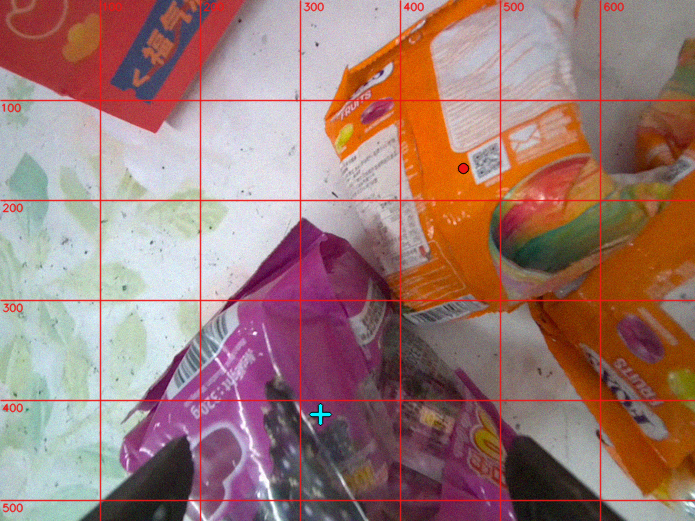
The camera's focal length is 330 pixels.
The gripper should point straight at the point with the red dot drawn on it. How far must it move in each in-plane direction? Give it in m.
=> right 0.043 m; up 0.063 m
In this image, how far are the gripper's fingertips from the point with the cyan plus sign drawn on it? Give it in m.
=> 0.022 m
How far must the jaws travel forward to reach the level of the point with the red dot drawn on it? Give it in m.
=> 0.060 m
